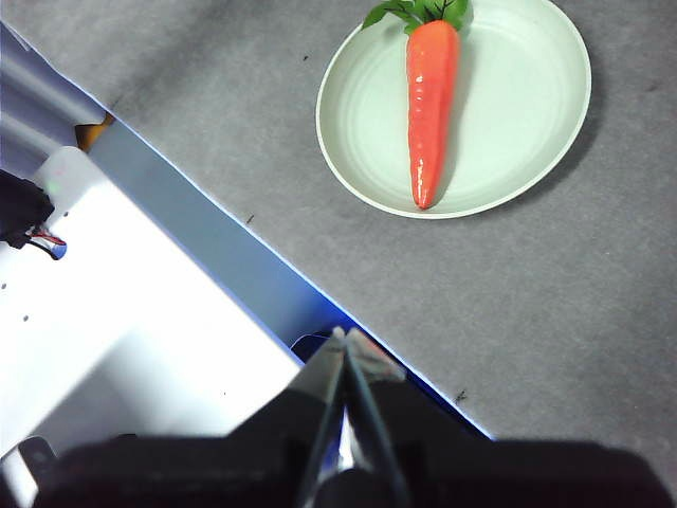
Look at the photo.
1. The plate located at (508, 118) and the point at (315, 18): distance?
About 0.209 metres apart.
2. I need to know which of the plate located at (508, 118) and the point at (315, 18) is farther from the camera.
That's the point at (315, 18).
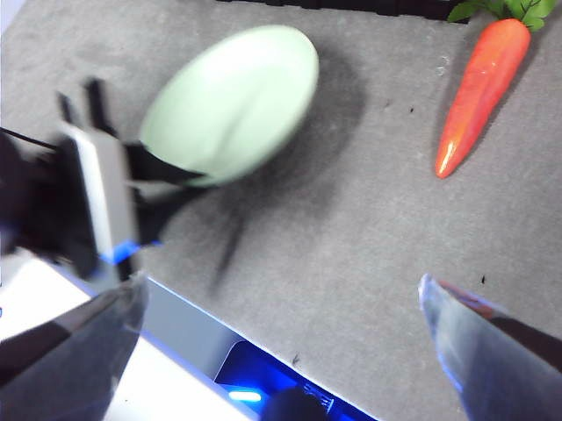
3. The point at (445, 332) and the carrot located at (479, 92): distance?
About 0.265 metres apart.
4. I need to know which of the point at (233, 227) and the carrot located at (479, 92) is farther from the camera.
That's the point at (233, 227).
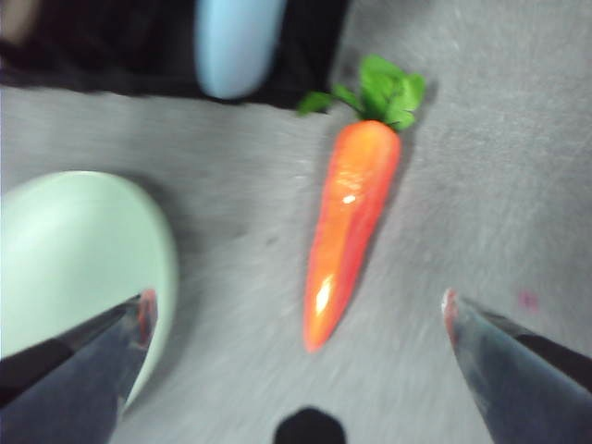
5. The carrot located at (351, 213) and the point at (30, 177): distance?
About 0.293 metres apart.
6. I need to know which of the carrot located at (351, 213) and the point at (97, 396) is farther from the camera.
That's the carrot located at (351, 213).
